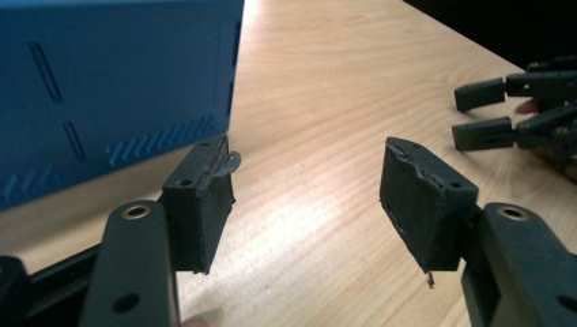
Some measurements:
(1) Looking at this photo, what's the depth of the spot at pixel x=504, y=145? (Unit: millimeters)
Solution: around 225 millimeters
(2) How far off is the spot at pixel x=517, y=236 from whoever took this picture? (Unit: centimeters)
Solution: around 6.2 centimeters
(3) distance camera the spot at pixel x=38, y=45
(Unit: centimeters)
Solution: around 10.3 centimeters
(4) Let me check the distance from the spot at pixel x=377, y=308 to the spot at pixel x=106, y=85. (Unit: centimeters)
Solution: around 16.4 centimeters
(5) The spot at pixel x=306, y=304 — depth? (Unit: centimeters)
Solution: around 14.0 centimeters
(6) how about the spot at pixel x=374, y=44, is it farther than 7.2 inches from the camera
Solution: yes
